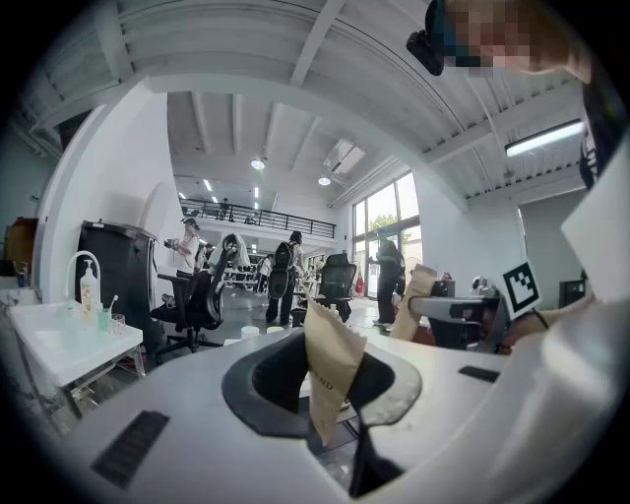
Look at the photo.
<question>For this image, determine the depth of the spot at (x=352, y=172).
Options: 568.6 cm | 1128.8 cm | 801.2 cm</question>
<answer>568.6 cm</answer>
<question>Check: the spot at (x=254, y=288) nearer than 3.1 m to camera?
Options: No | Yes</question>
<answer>No</answer>
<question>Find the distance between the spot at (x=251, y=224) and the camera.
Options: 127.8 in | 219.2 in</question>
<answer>219.2 in</answer>
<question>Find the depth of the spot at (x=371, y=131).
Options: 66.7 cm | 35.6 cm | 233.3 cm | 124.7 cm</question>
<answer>124.7 cm</answer>
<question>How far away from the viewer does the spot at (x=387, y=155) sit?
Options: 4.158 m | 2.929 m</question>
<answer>4.158 m</answer>
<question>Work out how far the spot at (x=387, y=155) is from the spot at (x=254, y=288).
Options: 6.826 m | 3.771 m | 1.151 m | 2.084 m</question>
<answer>6.826 m</answer>
